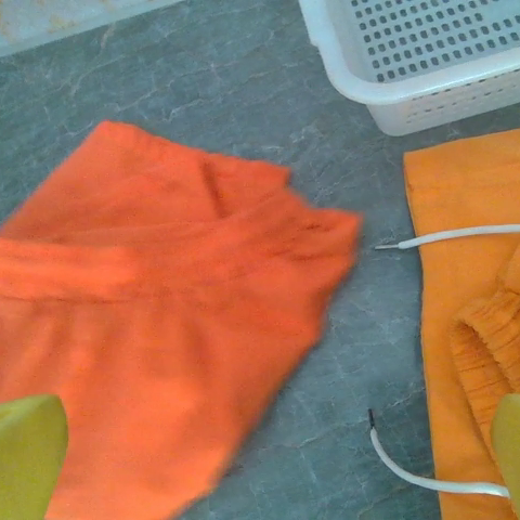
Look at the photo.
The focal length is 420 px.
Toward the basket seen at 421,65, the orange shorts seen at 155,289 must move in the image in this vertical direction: up.
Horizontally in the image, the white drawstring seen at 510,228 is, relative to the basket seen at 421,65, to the right.
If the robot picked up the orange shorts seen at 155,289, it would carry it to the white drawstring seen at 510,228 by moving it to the right in the frame.
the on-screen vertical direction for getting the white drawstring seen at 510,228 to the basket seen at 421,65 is up
